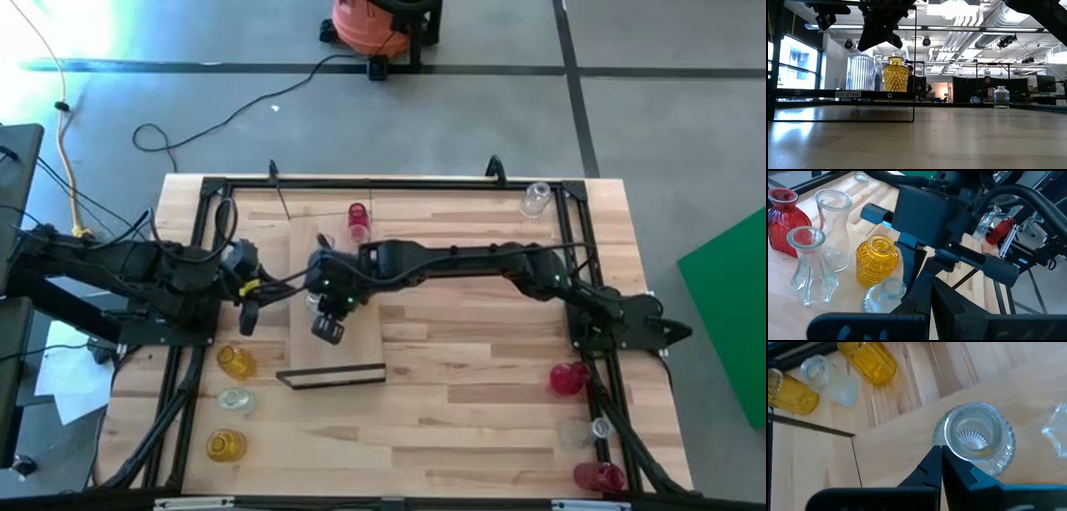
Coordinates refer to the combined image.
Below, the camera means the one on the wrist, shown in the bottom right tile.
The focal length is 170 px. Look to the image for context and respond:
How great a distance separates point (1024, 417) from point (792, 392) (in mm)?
364

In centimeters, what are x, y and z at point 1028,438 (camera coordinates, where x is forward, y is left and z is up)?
(18.6, -12.9, -1.4)

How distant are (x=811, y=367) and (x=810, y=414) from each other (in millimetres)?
115

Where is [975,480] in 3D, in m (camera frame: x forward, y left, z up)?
(0.061, -0.022, -0.020)

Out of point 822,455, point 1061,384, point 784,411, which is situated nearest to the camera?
point 1061,384

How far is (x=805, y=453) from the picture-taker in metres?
0.322

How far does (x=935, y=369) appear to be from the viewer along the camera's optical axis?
0.286 meters

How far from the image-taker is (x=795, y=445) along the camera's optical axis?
0.332 meters

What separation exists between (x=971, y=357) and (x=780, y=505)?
42.5cm

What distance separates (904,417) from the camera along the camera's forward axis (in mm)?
232

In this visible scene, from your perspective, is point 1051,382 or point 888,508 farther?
point 1051,382

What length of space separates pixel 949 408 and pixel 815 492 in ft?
0.888

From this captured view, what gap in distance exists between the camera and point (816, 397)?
1.112 feet

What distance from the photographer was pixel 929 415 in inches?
8.78

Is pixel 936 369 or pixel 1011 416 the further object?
pixel 936 369

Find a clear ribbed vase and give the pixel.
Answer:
(976, 438)

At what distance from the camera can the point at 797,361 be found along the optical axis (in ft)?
1.197

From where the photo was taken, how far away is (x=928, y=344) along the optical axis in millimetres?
301
